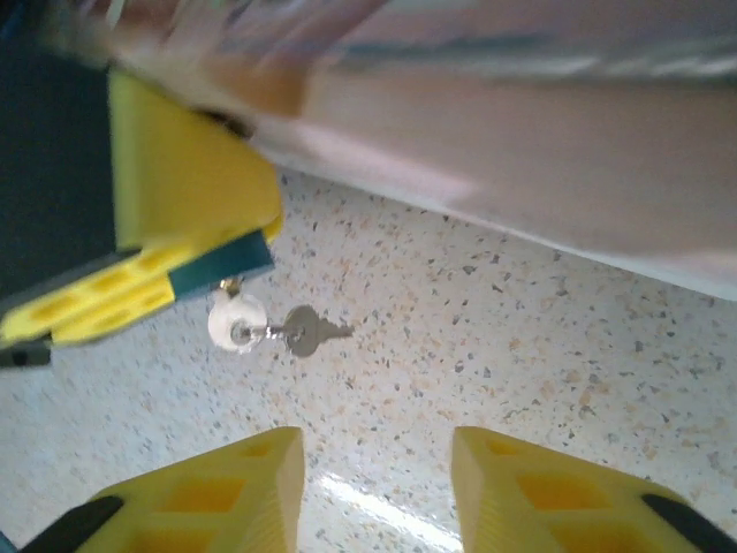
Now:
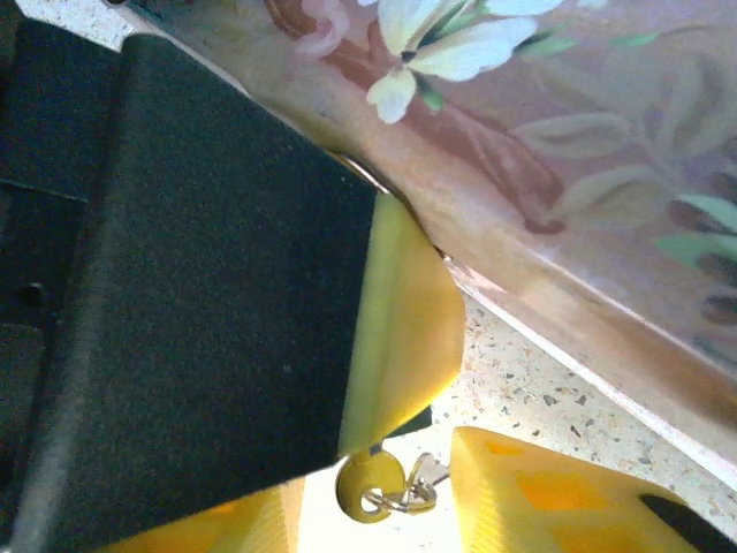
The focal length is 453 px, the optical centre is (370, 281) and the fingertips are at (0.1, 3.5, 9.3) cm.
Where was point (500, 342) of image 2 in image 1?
[417, 234]
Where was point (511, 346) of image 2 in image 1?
[427, 234]
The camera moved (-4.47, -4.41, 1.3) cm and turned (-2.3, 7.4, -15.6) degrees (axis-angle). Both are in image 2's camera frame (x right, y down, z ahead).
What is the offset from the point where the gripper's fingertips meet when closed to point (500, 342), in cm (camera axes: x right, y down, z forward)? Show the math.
Match in image 1: (417, 234)
Lens distortion: small
Without the rotation = (417, 234) rotated by (2.3, -7.4, 15.6) degrees = (372, 223)
Shift in x = 372 - 500 = -128 px
Pixels from centre = 372 - 370 = 2 px
Depth = (focal length * move right - pixels from centre * move ahead) / shift = (453 * (-4.47) - 2 * 1.3) / (-128) = (-2024.91 - 2.6) / (-128) = -2027.51 / (-128) = 15.8 cm
Right of the camera = (x - centre x) * depth / focal length = (500 - 370) * 15.8 / 453 = 4.5 cm
Down from the camera = (y - centre y) * depth / focal length = (342 - 281) * 15.8 / 453 = 2.1 cm
Offset = (right, down, depth) - fingertips = (4.5, 2.1, 15.8) - (0.1, 3.5, 9.3) = (4.4, -1.4, 6.5) cm
Between the fingers? no
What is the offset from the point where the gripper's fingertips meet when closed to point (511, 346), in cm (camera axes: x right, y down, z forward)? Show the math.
Match in image 1: (427, 234)
Lens distortion: small
Without the rotation = (427, 234) rotated by (2.3, -7.4, 15.6) degrees = (382, 225)
Shift in x = 382 - 511 = -129 px
Pixels from centre = 382 - 370 = 12 px
Depth = (focal length * move right - pixels from centre * move ahead) / shift = (453 * (-4.47) - 12 * 1.3) / (-129) = (-2024.91 - 15.6) / (-129) = -2040.51 / (-129) = 15.8 cm
Right of the camera = (x - centre x) * depth / focal length = (511 - 370) * 15.8 / 453 = 4.9 cm
Down from the camera = (y - centre y) * depth / focal length = (346 - 281) * 15.8 / 453 = 2.3 cm
Offset = (right, down, depth) - fingertips = (4.9, 2.3, 15.8) - (0.1, 3.5, 9.3) = (4.8, -1.2, 6.5) cm
Between the fingers? no
